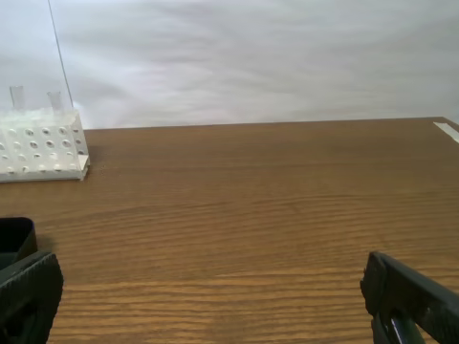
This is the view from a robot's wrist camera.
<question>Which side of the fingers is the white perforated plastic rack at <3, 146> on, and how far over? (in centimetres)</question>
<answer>Close to 30.0 cm left.</answer>
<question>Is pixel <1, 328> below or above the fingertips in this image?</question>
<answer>Pixel <1, 328> appears below the fingertips in the image.</answer>
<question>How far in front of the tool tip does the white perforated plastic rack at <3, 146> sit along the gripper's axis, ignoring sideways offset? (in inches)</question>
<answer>It's 11.1 in.</answer>
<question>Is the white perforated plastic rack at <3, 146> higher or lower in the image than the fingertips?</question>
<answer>In the image, the white perforated plastic rack at <3, 146> appears higher than the fingertips.</answer>
